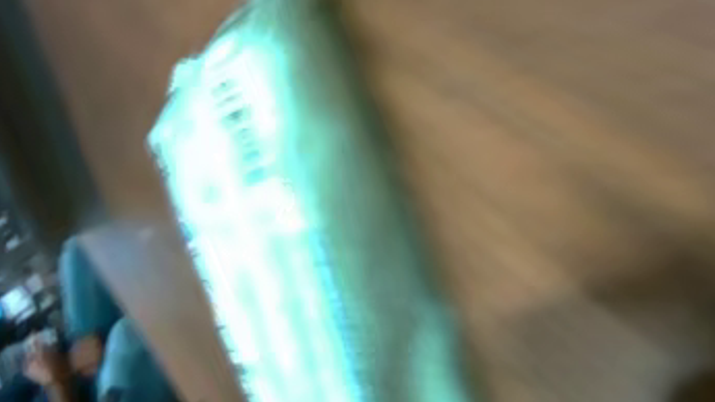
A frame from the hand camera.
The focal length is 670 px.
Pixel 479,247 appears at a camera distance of 11.1 centimeters.
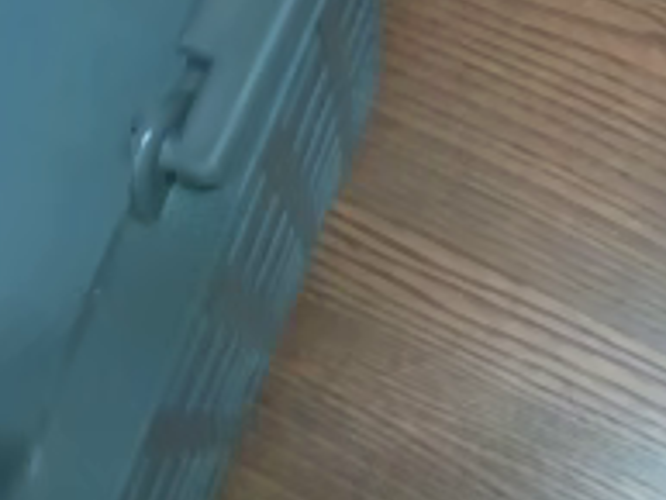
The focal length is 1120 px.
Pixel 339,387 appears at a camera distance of 45.2 centimeters.
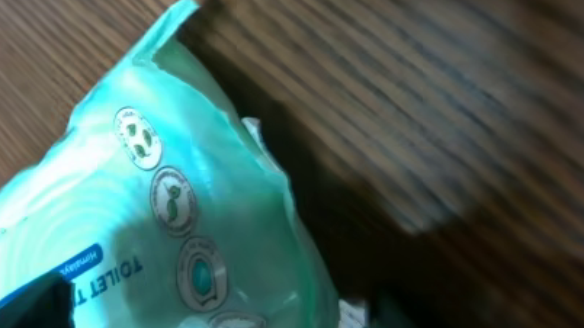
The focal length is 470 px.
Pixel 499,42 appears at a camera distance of 8.1 centimeters.
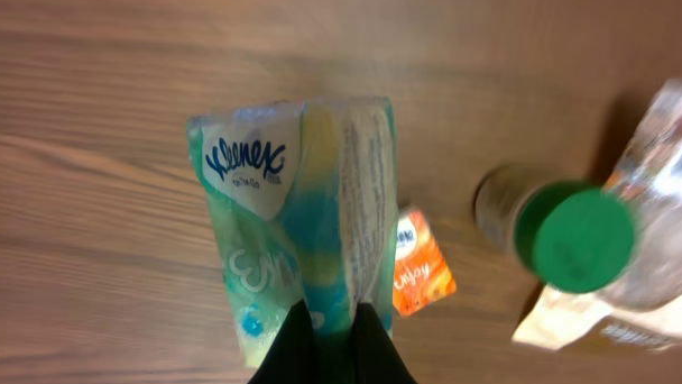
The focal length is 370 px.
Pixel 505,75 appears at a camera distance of 25.4 centimeters.
